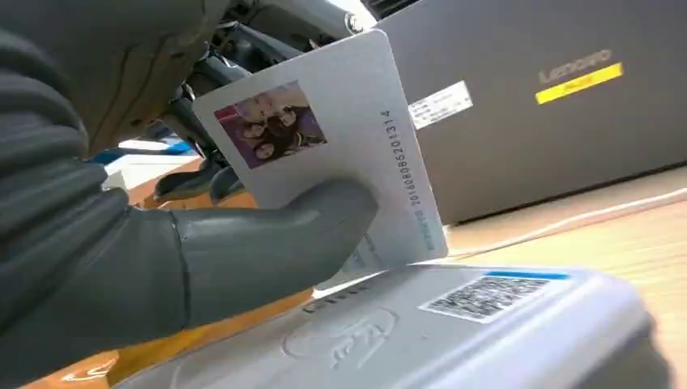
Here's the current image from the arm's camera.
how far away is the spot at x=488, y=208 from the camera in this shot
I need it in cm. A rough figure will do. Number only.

39

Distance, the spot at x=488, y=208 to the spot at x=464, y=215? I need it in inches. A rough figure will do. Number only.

1

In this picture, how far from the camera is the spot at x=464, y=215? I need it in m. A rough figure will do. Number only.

0.40

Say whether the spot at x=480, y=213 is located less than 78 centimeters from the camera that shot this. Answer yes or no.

yes

